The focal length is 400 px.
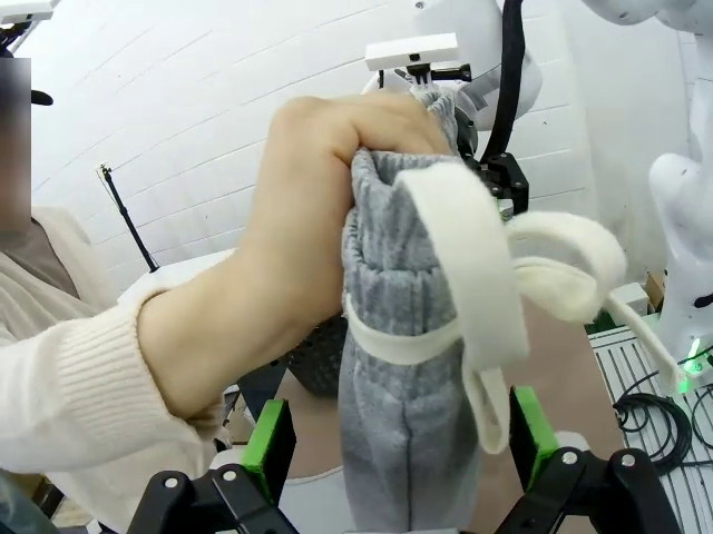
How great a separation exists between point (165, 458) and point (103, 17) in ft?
6.831

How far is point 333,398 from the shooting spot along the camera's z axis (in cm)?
69.3

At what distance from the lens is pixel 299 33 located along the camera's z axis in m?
1.435

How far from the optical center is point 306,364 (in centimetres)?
65.1

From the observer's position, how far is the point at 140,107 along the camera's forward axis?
1.695m

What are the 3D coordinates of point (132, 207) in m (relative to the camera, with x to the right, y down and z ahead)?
(-1.253, -0.365, 2.014)

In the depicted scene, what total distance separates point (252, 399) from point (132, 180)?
141.1 cm

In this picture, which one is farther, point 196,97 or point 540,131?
point 196,97

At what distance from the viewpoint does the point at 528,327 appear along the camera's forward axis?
2.246ft

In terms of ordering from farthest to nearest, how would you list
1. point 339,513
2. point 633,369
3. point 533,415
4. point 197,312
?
point 633,369
point 339,513
point 197,312
point 533,415

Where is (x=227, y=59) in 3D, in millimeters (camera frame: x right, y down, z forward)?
(-551, -929, 1528)

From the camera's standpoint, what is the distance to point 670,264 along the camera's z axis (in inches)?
21.76

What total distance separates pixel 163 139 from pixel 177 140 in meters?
0.090

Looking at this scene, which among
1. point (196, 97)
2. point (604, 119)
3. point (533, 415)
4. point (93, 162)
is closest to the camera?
point (533, 415)

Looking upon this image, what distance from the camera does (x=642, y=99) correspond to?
4.057 ft

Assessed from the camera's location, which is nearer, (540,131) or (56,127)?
(540,131)

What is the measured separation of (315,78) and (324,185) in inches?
62.18

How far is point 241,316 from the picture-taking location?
0.157 meters

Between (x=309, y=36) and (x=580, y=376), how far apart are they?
5.014 feet

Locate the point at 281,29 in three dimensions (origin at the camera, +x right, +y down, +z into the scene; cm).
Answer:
(-30.1, -100.3, 143.4)

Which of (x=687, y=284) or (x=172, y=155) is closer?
(x=687, y=284)

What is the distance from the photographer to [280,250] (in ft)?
0.492

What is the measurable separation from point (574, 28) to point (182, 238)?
2.127 metres
